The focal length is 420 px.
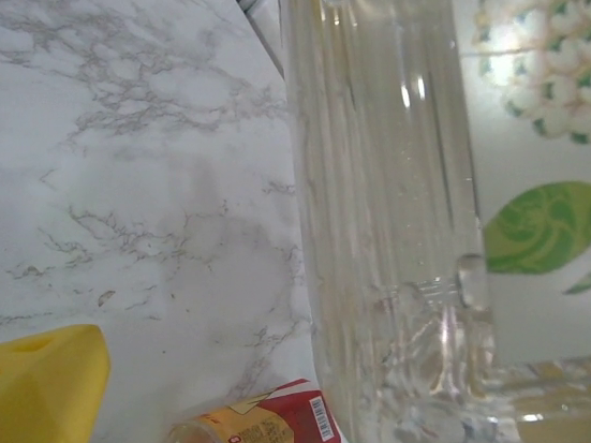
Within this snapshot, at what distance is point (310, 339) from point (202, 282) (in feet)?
0.394

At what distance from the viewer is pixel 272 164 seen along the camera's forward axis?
1.608 ft

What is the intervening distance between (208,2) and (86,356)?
0.601 metres

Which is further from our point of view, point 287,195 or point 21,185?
point 287,195

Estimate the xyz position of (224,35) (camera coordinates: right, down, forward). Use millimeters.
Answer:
(-96, -252, 568)

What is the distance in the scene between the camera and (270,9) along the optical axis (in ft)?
2.272

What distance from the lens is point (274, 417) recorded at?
23.7cm

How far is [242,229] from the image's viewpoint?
1.285ft

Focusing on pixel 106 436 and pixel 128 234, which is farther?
pixel 128 234

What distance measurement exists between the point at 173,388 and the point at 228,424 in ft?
0.192

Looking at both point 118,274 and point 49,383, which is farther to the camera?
point 118,274

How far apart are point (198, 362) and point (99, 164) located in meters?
0.159

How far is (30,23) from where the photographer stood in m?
0.326

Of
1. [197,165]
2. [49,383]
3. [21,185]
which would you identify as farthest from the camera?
[197,165]

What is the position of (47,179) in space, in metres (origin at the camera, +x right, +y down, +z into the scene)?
(-0.160, -0.027, 0.271)

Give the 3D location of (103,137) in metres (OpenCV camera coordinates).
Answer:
(-0.147, -0.064, 0.323)

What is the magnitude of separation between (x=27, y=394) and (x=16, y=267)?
19.3 cm

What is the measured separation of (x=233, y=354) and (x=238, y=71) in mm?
377

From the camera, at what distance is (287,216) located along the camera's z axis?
0.459 metres

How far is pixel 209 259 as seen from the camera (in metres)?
0.341

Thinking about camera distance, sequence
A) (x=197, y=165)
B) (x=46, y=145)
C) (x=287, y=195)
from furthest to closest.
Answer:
(x=287, y=195), (x=197, y=165), (x=46, y=145)

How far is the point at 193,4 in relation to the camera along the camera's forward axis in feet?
1.791

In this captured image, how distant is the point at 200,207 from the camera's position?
364 mm
